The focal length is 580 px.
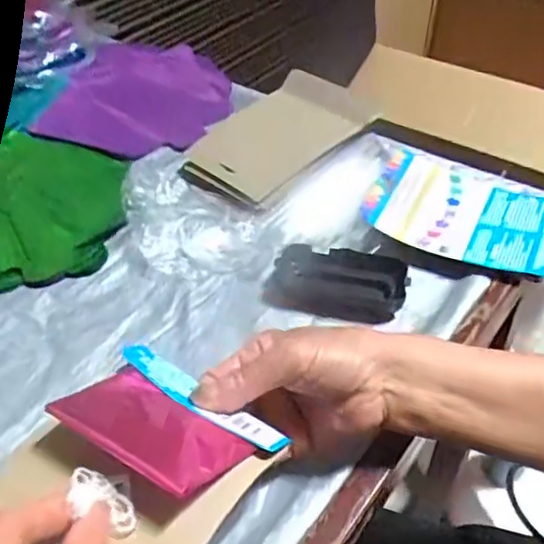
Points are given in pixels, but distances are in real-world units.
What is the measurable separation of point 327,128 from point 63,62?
0.412m

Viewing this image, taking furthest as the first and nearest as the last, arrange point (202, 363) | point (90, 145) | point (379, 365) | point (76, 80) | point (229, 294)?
point (76, 80), point (90, 145), point (229, 294), point (202, 363), point (379, 365)

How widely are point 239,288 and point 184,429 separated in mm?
217

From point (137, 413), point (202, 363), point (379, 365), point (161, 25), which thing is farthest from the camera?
point (161, 25)

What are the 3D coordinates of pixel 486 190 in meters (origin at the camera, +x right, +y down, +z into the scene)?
(0.208, -0.079, 0.565)

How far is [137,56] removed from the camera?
0.847 metres

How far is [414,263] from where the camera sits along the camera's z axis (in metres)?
0.515

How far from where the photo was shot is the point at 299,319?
485 mm

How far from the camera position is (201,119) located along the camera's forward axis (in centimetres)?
70.5

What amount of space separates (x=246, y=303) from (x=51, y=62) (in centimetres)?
50.8

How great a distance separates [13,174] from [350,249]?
1.274 feet

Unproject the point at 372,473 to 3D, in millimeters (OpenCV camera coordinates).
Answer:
(66, 131, 379)

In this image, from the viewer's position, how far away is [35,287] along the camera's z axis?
0.526 meters

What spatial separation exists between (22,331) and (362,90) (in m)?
1.021

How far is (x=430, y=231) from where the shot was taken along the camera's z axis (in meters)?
0.523

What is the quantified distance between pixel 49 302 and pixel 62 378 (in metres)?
0.085

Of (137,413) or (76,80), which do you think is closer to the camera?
(137,413)

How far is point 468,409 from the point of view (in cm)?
34.7

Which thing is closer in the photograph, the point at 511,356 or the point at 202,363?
the point at 511,356

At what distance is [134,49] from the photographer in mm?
859

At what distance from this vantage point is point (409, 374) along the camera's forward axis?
0.352 meters

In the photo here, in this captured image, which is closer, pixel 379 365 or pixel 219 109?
pixel 379 365

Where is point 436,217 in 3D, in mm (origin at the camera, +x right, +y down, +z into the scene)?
(152, -50, 535)
